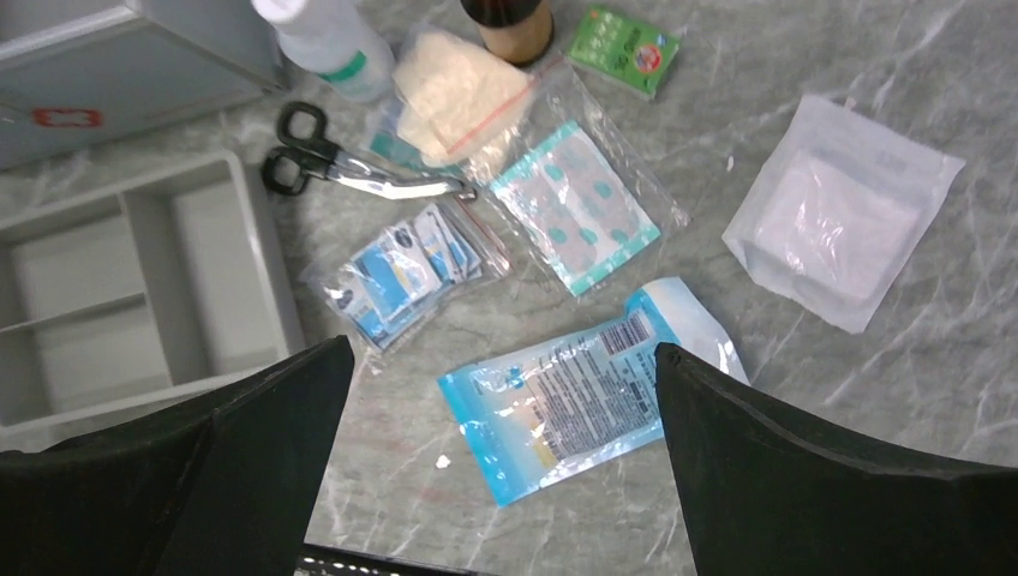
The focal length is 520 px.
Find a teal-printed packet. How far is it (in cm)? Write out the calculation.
Location: (552, 405)
Endpoints: (468, 444), (722, 330)
Apparent span = √((722 - 468)² + (444 - 330)²) = 278 px
True span ≈ 17.3 cm
Depth = focal length · true span / apparent span = 520 · 17.3 / 278 = 32.4 cm
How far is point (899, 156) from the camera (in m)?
0.294
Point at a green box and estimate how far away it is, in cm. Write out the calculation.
Location: (620, 47)
Endpoints: (579, 27), (666, 69)
Apparent span = √((666 - 579)² + (69 - 27)²) = 97 px
True span ≈ 5.6 cm
Depth = focal length · true span / apparent span = 520 · 5.6 / 97 = 30.0 cm
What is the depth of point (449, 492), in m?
0.350
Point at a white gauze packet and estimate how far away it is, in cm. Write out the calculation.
Location: (846, 195)
Endpoints: (787, 296), (886, 127)
Apparent span = √((886 - 787)² + (296 - 127)²) = 196 px
True span ≈ 11.0 cm
Depth = focal length · true span / apparent span = 520 · 11.0 / 196 = 29.2 cm
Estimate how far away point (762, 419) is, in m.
0.087
